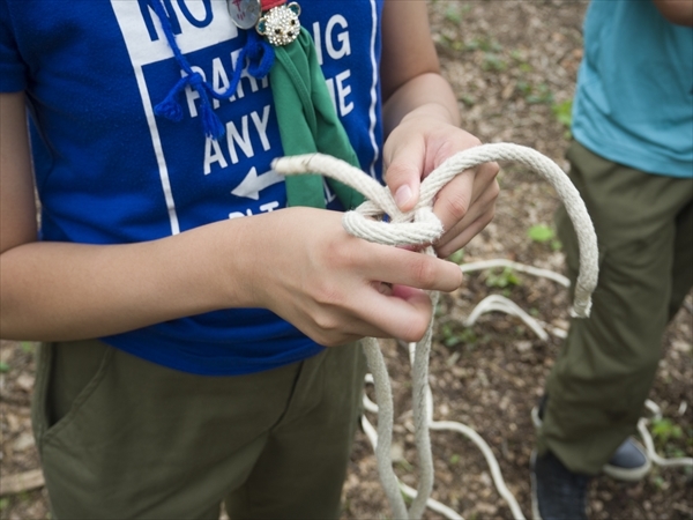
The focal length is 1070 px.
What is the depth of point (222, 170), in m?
1.069
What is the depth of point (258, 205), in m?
1.101
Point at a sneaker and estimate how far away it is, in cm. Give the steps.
Location: (620, 459)
Edge pixels: (531, 411), (648, 472)
Size in the image = √((648 - 531)² + (472 - 411)²) = 132 px
True size ≈ 23.3 cm
Distance from the camera = focal length · true size / size in the image = 1070 · 23.3 / 132 = 188.9 cm
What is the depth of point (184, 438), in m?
1.161
